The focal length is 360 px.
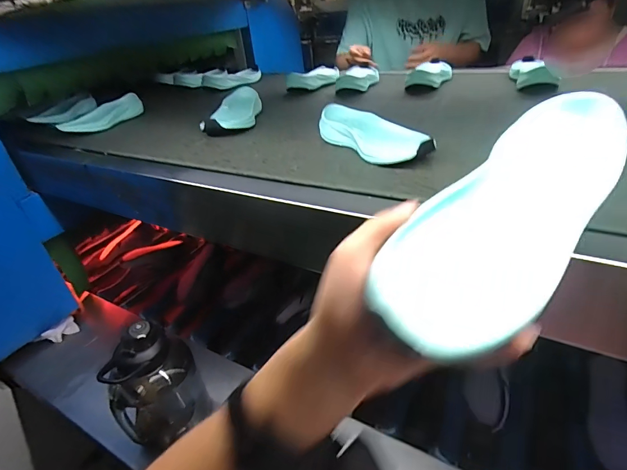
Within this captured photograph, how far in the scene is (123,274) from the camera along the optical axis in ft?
3.670

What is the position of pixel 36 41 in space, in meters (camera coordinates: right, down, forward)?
(-0.581, -0.406, 0.761)

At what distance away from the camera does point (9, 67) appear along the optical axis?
72.0 centimetres

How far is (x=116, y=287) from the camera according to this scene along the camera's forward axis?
1.109 metres

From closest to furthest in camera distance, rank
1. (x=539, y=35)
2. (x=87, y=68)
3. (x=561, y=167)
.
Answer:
(x=561, y=167) → (x=87, y=68) → (x=539, y=35)

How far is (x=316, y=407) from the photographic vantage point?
20.6 cm

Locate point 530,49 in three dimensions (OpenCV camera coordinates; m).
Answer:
(0.770, -0.658, 1.287)

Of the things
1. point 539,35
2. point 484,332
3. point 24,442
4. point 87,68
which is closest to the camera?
point 484,332

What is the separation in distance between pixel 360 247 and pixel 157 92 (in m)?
1.069

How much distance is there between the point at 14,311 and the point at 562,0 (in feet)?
6.021

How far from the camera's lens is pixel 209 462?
0.712 ft

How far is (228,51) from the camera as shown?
127.7 centimetres

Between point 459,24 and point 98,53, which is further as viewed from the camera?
point 459,24

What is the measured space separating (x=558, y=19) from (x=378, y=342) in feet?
4.588

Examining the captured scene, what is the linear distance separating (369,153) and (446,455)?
0.517 m

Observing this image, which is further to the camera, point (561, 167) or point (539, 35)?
point (539, 35)

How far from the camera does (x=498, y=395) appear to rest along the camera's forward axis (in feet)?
2.110

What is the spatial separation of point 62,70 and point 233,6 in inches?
22.18

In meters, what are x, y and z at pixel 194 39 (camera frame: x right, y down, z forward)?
(-0.376, -0.616, 1.145)

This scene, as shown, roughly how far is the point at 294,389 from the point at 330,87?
86.0 centimetres

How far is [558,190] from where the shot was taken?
22.6 centimetres

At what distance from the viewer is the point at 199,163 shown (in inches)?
22.31

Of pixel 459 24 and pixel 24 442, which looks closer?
pixel 24 442
